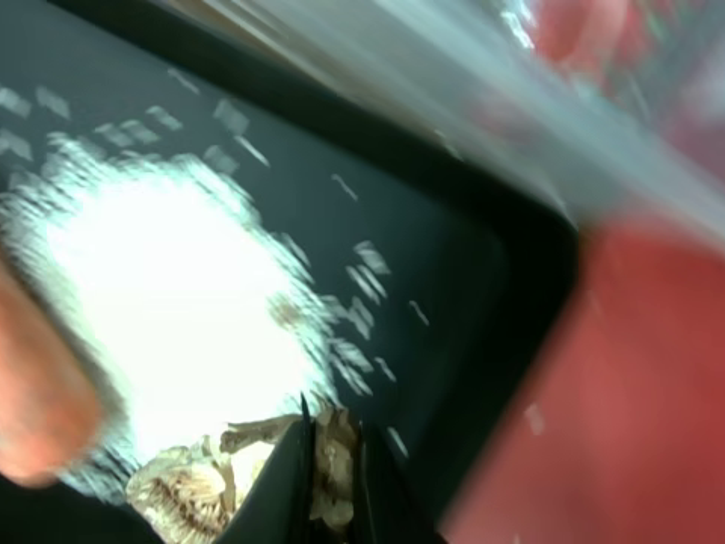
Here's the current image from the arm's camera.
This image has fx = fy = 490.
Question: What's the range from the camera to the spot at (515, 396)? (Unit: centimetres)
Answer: 19.7 centimetres

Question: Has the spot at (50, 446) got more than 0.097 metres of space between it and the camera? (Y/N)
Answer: Y

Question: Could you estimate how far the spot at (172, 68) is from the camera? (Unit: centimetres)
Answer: 17.0 centimetres

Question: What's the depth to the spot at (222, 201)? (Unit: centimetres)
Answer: 17.8 centimetres

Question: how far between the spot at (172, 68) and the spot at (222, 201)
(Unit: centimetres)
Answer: 5.0 centimetres

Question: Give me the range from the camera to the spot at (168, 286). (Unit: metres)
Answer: 0.180 metres

